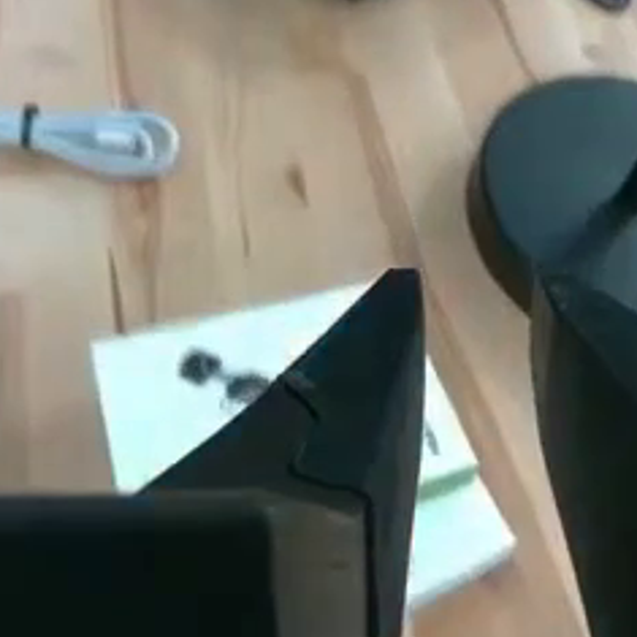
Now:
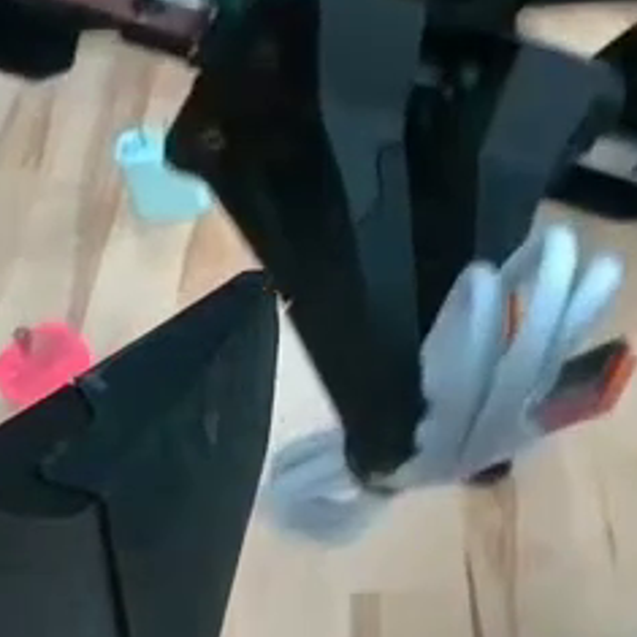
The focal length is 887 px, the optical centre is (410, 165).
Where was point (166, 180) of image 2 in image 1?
out of view
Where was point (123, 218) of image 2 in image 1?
out of view
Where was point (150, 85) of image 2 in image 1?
out of view
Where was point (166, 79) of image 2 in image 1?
out of view
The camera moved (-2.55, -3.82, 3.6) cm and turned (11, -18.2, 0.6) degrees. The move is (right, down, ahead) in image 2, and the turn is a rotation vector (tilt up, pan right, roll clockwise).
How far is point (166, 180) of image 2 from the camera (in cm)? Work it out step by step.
Match in image 1: out of view, so can't triangulate
Depth ≈ 46.4 cm
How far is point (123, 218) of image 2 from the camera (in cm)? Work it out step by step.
Match in image 1: out of view, so can't triangulate
Depth ≈ 48.2 cm
